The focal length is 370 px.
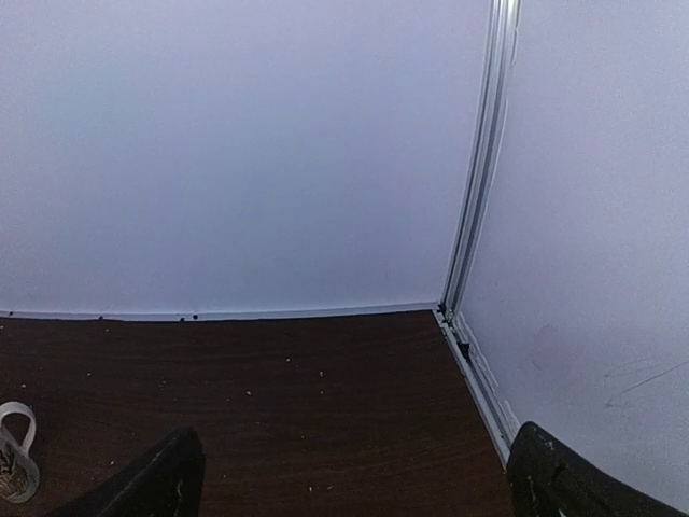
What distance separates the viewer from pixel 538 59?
1.322 ft

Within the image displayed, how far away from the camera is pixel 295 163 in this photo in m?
0.534

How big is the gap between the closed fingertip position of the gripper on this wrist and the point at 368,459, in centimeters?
38.3

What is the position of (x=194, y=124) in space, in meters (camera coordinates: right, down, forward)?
(-0.228, -0.193, 0.479)

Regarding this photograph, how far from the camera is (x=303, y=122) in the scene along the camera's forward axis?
19.87 inches

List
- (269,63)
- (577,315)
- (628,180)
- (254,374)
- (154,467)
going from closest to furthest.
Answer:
(154,467), (628,180), (577,315), (269,63), (254,374)

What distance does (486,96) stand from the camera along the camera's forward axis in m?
0.509

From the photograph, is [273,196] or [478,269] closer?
[273,196]

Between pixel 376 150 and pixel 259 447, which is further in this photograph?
pixel 376 150

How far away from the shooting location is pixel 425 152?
0.554 meters

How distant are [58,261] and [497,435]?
80.8 centimetres

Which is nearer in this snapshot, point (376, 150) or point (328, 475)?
point (328, 475)

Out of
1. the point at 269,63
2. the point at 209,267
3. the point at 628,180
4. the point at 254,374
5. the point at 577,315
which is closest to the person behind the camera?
the point at 628,180

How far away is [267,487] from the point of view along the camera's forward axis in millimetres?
371

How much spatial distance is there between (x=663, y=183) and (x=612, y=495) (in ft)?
1.084

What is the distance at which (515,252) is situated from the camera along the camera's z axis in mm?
512

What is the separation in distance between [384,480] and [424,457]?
63mm

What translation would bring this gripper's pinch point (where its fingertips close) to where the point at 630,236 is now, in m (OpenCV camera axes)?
(0.282, -0.074, 0.202)

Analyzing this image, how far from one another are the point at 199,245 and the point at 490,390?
0.532 metres

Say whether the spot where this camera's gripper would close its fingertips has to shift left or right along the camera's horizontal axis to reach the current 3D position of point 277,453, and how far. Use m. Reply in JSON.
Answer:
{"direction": "left", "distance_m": 0.094}

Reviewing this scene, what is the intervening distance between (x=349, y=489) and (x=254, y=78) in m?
0.553

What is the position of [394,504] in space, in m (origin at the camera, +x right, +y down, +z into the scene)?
(0.053, 0.293, 0.361)

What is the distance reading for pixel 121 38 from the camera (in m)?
0.390

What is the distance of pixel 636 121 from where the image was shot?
0.267 meters

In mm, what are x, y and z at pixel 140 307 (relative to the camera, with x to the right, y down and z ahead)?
(-400, 98, 616)

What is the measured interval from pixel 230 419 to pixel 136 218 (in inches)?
13.94

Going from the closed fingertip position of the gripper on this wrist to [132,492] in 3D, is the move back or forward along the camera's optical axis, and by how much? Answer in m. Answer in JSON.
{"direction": "back", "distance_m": 0.034}
